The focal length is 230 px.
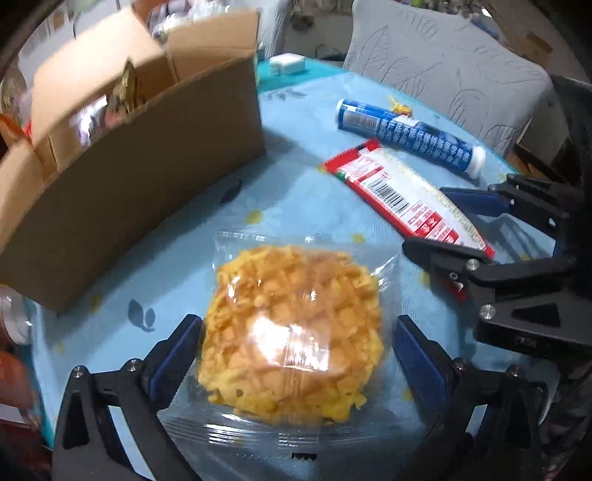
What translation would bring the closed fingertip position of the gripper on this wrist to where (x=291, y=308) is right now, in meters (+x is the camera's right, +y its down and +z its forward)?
(-0.001, -0.011, -0.040)

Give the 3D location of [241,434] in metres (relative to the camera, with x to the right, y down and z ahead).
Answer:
(-0.026, 0.091, 0.083)

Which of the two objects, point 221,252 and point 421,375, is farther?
point 221,252

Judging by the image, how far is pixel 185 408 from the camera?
88 mm

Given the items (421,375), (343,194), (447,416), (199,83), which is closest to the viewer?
(447,416)

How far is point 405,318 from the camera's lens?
0.098m

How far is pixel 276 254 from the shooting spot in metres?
0.105

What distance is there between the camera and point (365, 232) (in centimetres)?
13.6

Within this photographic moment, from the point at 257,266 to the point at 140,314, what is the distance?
85mm

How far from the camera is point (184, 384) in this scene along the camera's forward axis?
3.71 inches

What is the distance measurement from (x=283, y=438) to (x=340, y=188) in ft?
0.516

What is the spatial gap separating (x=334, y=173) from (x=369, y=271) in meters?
0.077

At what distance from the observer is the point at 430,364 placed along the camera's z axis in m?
0.067

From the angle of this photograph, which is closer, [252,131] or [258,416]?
[258,416]

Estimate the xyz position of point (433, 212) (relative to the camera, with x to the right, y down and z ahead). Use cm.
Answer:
(9.2, -2.5, 13.0)

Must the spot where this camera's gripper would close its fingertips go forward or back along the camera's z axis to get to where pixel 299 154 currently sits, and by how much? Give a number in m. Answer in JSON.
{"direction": "forward", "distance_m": 0.043}

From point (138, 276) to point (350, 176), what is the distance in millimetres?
162

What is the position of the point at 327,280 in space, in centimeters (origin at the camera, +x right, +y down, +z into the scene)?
(1.4, 1.3, 9.7)

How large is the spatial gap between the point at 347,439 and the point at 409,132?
0.223 m

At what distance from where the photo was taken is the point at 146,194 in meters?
0.118

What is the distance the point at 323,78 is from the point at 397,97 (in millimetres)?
110

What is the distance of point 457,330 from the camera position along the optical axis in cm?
10.3

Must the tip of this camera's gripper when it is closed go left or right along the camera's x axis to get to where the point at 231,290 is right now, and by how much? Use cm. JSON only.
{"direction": "left", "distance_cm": 2.8}

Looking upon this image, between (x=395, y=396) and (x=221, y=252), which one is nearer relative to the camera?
(x=395, y=396)

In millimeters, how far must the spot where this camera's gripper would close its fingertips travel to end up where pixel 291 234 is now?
45

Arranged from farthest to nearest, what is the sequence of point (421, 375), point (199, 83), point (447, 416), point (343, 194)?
point (343, 194), point (199, 83), point (421, 375), point (447, 416)

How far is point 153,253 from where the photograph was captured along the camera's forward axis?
13.3 centimetres
